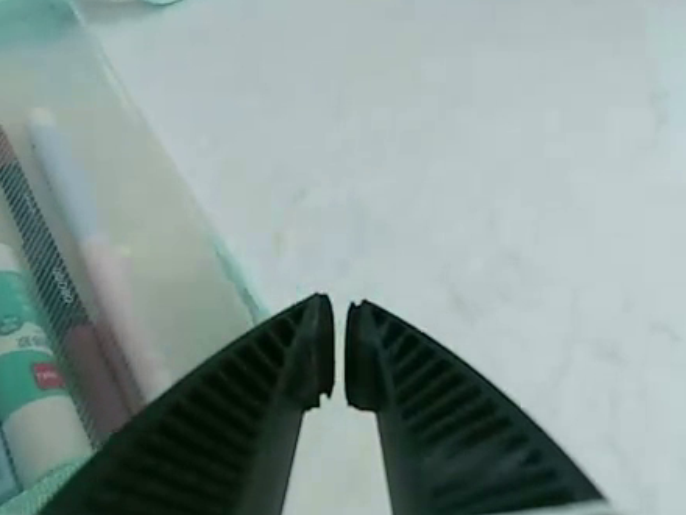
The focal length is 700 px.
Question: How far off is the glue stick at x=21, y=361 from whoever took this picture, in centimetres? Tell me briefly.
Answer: In this image, the depth of the glue stick at x=21, y=361 is roughly 24.7 cm.

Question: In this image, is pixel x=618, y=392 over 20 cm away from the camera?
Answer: yes

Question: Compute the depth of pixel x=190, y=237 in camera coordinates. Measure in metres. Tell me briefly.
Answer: The estimated depth of pixel x=190, y=237 from the camera is 0.291 m.

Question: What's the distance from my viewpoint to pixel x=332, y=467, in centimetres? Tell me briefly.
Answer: The estimated depth of pixel x=332, y=467 from the camera is 24.2 cm.

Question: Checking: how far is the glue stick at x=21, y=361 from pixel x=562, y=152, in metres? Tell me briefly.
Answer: The distance separating the glue stick at x=21, y=361 and pixel x=562, y=152 is roughly 0.252 m.

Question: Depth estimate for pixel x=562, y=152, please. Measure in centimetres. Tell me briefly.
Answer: The range from the camera to pixel x=562, y=152 is 34.2 cm.

